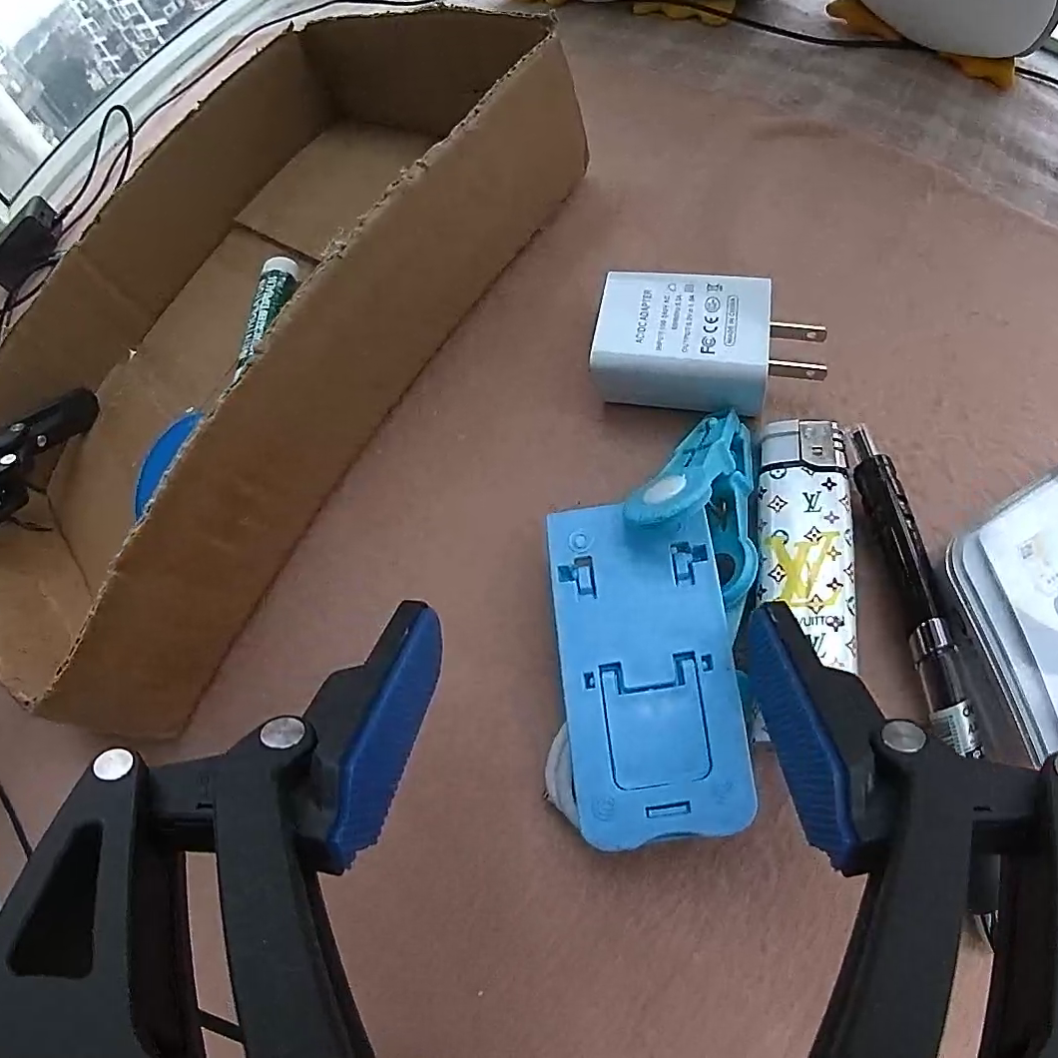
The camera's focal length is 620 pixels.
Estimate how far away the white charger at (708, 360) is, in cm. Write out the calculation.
Actual size ≈ 3.8 cm
Edge pixels: (704, 412), (715, 275)
Size in the image = √((715 − 704)² + (412 − 275)²) = 137 px
Distance from the camera = focal length × actual size / size in the image = 620 × 3.8 / 137 = 17.2 cm
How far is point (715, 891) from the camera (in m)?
0.121
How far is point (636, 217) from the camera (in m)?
0.207
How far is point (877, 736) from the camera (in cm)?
7.3
